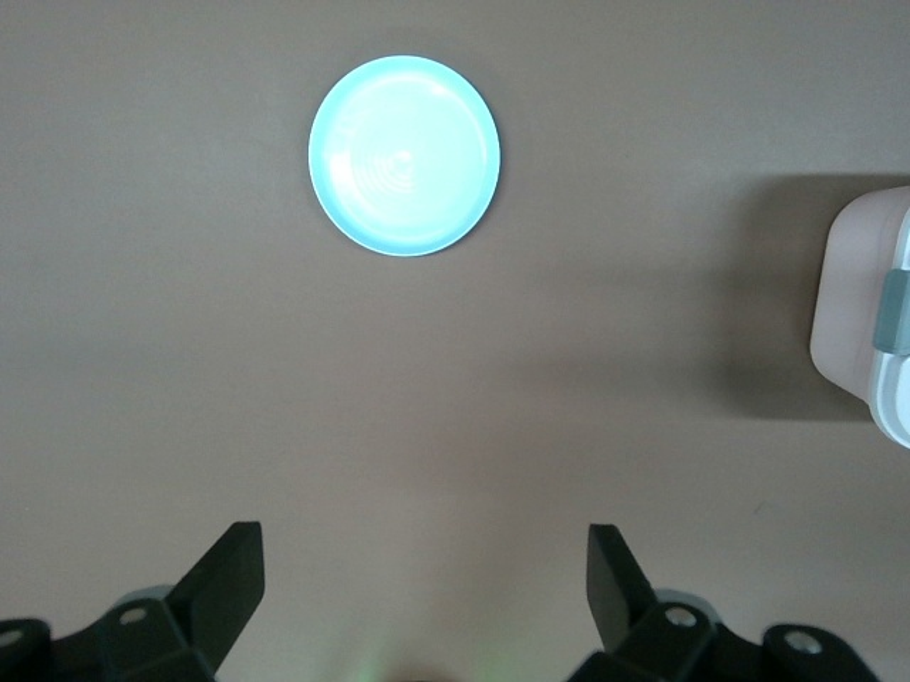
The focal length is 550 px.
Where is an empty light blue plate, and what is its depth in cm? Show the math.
Location: (405, 158)
Edges: (365, 246), (443, 66)
Apparent size = sqrt((443 - 365)**2 + (246 - 66)**2) = 196 px
Real size ~ 18.5 cm
Depth = focal length * real size / apparent size = 550 * 18.5 / 196 = 51.9 cm
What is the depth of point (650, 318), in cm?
57.9
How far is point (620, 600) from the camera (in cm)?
11.8
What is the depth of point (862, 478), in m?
0.615
